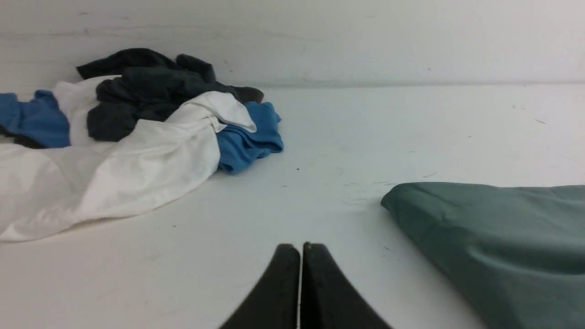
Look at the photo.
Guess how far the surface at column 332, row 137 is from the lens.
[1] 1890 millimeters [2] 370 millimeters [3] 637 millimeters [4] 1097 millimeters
3
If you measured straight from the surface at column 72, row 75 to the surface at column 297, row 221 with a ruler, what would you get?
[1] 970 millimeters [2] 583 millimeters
2
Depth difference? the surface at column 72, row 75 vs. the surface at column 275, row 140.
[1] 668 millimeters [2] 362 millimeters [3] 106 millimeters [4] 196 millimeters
4
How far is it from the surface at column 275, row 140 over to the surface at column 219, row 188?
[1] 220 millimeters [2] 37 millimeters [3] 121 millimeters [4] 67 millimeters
3
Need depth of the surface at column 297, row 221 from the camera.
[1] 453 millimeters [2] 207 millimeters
1
